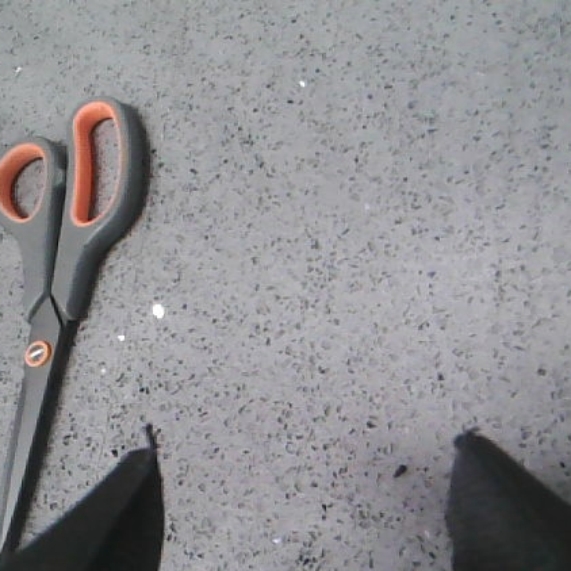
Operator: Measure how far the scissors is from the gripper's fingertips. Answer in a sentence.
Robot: I estimate 20.2 centimeters.
